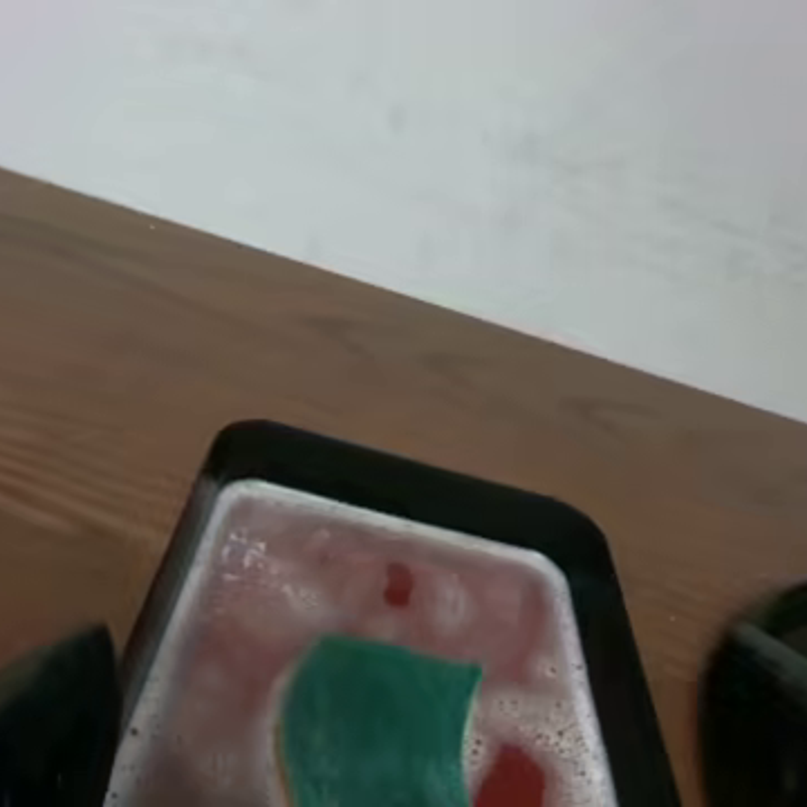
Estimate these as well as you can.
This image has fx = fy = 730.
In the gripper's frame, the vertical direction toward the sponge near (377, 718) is down.
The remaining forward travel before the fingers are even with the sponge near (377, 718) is 0.098 meters.
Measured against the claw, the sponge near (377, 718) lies left.
